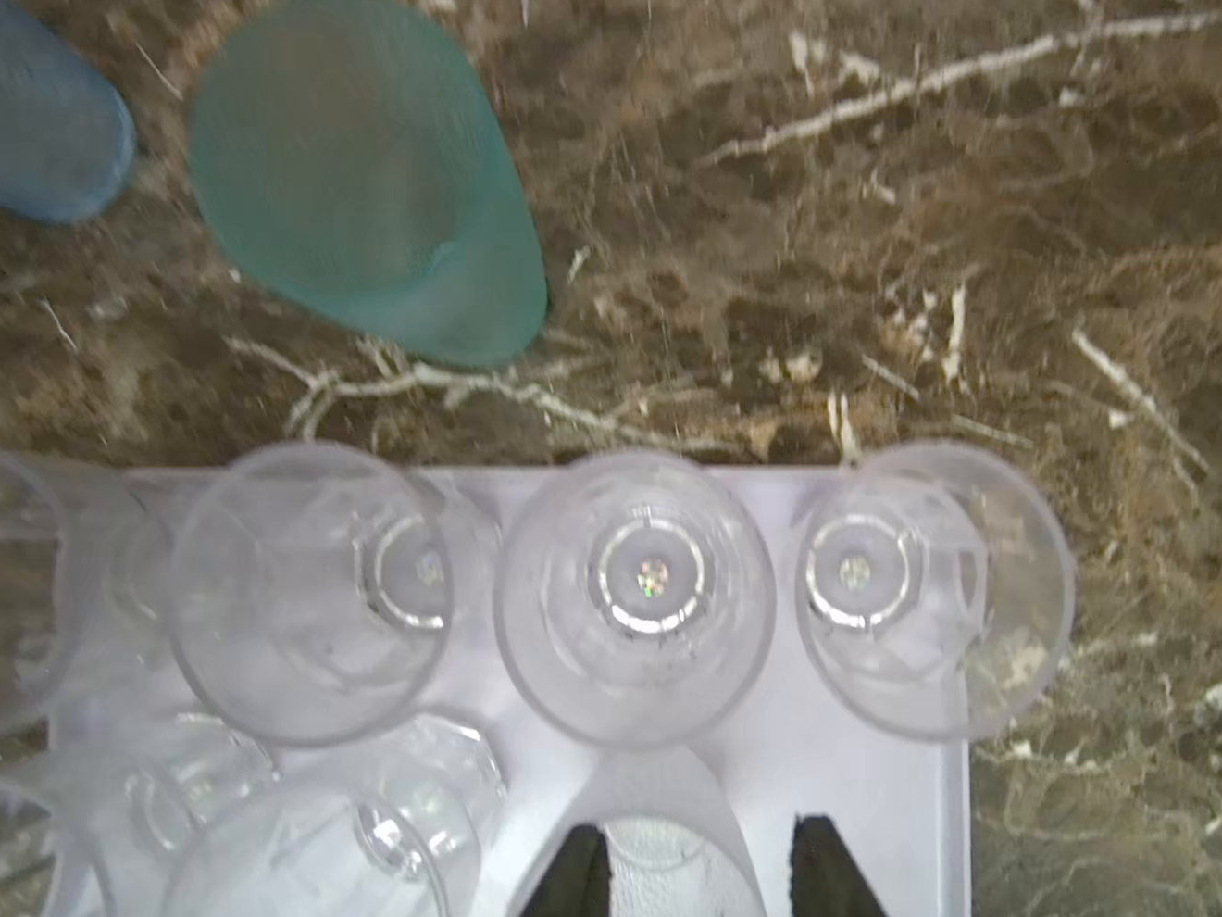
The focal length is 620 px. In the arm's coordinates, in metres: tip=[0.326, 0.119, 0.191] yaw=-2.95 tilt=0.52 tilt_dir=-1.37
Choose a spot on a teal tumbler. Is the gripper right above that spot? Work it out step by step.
Teal tumbler: at (359, 190)
Where the gripper would land: (695, 646)
Offset right in the image ≈ -0.090 m
Offset up in the image ≈ 0.131 m
Image right, in the arm's axes = (cos(yaw), sin(yaw)) = (cos(-2.95), sin(-2.95)) = (-0.982, -0.190)
Image up, in the arm's axes = (-sin(yaw), cos(yaw)) = (0.190, -0.982)
Move = offset right × image right + offset up × image up = -0.090 × (-0.982, -0.190) + 0.131 × (0.190, -0.982) = (0.113, -0.112) m
Goal = tip + move = (0.326, 0.119) + (0.113, -0.112) = (0.439, 0.007) m
Distance to move = √(0.113² + (-0.112)²) = 0.159 m
Lined up (within 0.02 m)? 0.159 ≥ 0.02, so no
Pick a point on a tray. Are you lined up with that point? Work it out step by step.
Tray: at (797, 761)
Where the gripper would land: (695, 646)
Offset right in the image ≈ 0.044 m
Offset up in the image ≈ -0.047 m
Image right, in the arm's axes = (cos(yaw), sin(yaw)) = (cos(-2.95), sin(-2.95)) = (-0.982, -0.190)
Image up, in the arm's axes = (-sin(yaw), cos(yaw)) = (0.190, -0.982)
Move = offset right × image right + offset up × image up = 0.044 × (-0.982, -0.190) + (-0.047) × (0.190, -0.982) = (-0.052, 0.038) m
Goal = tip + move = (0.326, 0.119) + (-0.052, 0.038) = (0.274, 0.157) m
Distance to move = √((-0.052)² + 0.038²) = 0.064 m
Lined up (within 0.02 m)? 0.064 ≥ 0.02, so no
